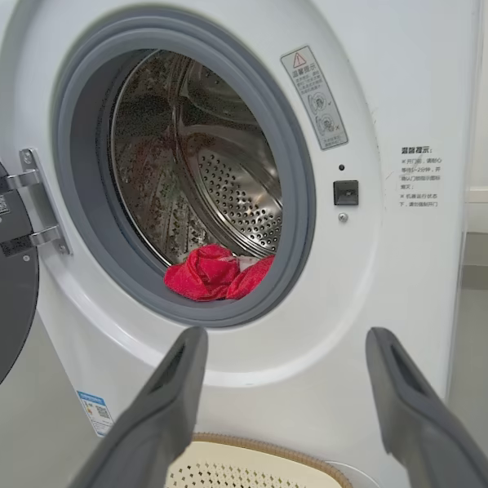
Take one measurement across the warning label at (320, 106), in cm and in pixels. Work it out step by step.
Physical size ≈ 8.2 cm
Edges: (294, 50), (338, 146)
Size in pixels = √((338 − 294)² + (146 − 50)²) = 106 px
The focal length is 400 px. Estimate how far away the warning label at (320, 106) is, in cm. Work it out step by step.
Distance from the camera = focal length × physical size ÷ size in pixels = 400 × 8.2 ÷ 106 = 30.9 cm
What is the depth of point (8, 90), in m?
0.443
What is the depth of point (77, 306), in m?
0.550
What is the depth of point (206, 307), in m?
0.482
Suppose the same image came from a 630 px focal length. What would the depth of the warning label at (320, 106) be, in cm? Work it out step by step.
Distance from the camera = focal length × physical size ÷ size in pixels = 630 × 8.2 ÷ 106 = 48.7 cm
